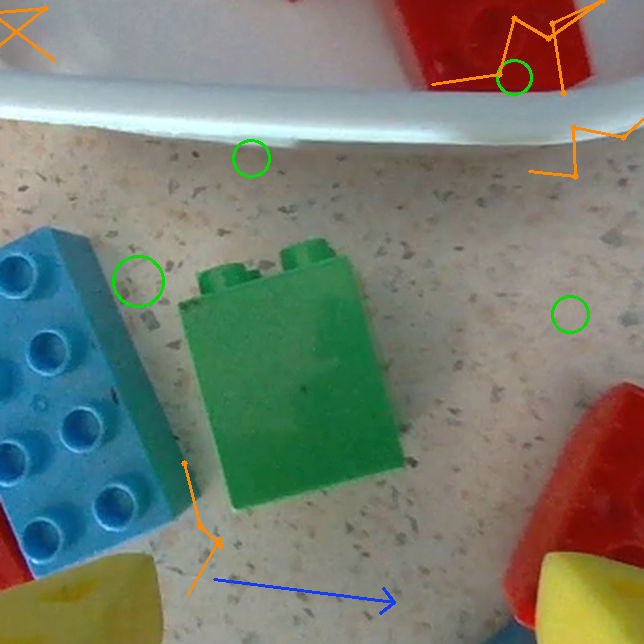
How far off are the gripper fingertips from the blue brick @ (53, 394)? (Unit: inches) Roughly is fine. 3 inches
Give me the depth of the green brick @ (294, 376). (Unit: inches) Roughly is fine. 5 inches
